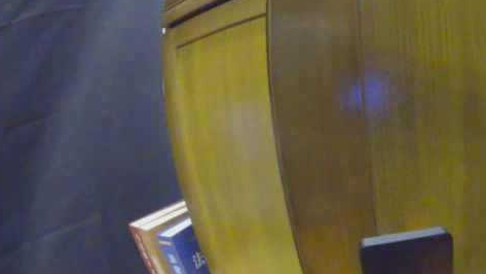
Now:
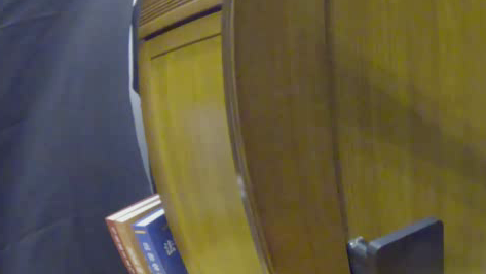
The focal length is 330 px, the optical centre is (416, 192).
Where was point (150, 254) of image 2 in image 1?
[176, 267]
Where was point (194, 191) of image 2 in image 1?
[223, 194]
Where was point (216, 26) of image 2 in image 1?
[246, 10]
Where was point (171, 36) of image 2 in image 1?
[197, 23]
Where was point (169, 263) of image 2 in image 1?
out of view
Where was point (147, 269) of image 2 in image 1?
out of view
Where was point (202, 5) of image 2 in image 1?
out of view
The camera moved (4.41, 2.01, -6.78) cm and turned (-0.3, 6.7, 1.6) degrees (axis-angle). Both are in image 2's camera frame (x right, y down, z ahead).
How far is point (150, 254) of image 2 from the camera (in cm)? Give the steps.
In image 1: (176, 267)
Lens distortion: too large to triangulate
Depth by eye ≈ 45.1 cm
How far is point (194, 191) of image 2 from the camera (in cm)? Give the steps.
In image 1: (223, 194)
Lens distortion: too large to triangulate
Depth by eye ≈ 39.0 cm
